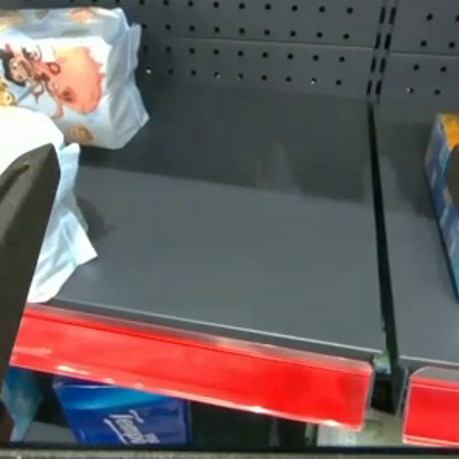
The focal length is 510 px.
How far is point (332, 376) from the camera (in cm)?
28.6
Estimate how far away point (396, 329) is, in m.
0.304
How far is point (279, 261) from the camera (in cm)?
34.8
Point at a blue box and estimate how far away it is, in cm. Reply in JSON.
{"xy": [117, 417], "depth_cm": 60.0}
